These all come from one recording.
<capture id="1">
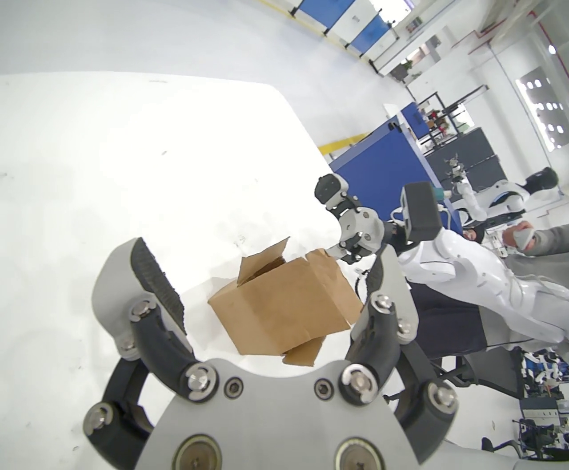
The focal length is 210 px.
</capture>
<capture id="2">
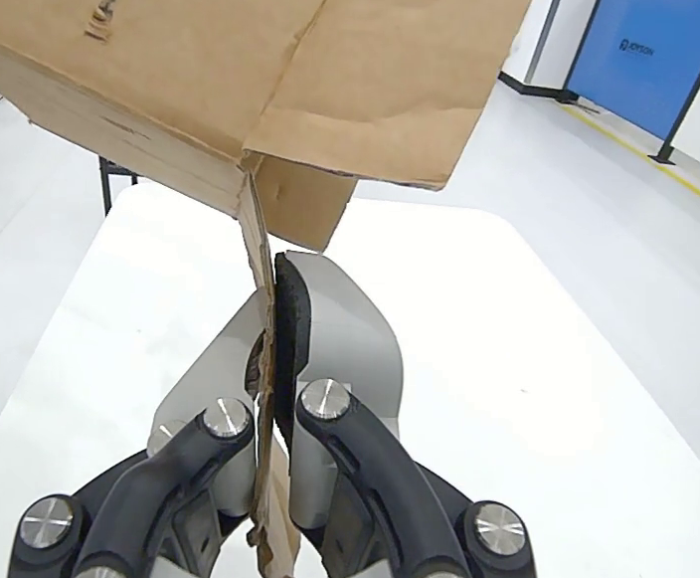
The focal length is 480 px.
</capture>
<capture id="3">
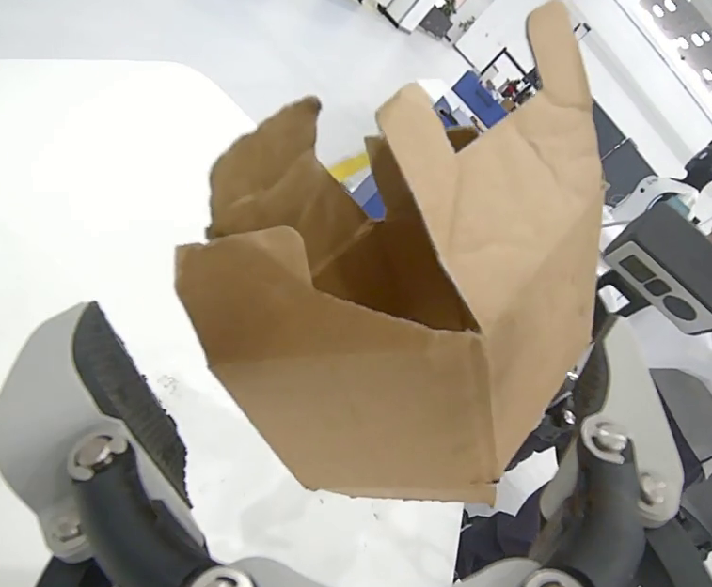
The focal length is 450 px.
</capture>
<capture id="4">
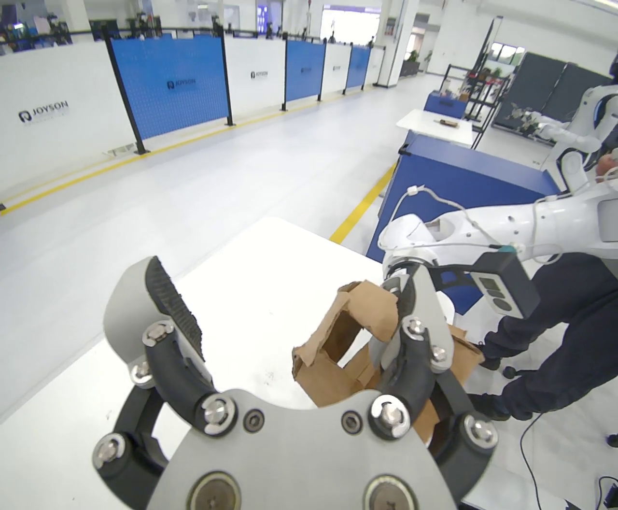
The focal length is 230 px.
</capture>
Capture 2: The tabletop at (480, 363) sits 491 mm from the camera.
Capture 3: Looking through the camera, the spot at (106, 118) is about 442 mm away.
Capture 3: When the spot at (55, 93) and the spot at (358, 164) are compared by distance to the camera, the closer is the spot at (55, 93).
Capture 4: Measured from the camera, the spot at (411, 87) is 5760 mm away.
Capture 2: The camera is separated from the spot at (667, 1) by 3270 mm.
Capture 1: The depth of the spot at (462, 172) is 1874 mm.
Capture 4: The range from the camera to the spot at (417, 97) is 5277 mm.
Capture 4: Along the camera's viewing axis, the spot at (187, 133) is 2956 mm out.
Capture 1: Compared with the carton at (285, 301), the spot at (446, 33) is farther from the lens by 4484 mm.
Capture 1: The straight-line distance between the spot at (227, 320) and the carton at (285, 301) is 88 mm.
